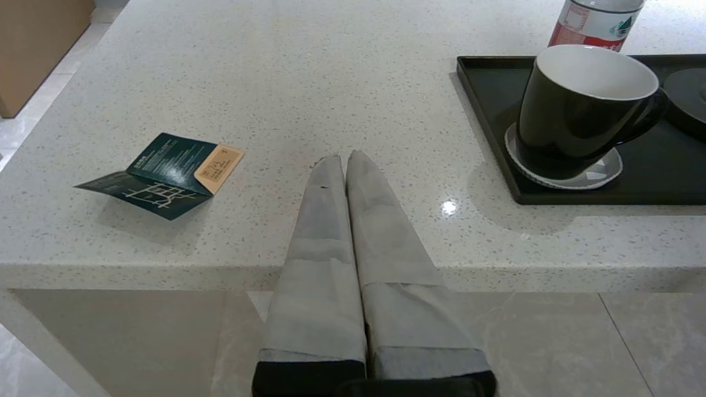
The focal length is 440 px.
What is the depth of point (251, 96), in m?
0.524
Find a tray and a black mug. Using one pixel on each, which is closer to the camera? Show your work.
Tray: pixel (678, 170), depth ≈ 41.8 cm
Black mug: pixel (594, 101), depth ≈ 33.3 cm
Comparison: 33.3 < 41.8
Closer: black mug
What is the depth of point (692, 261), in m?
0.348
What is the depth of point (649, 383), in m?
1.083
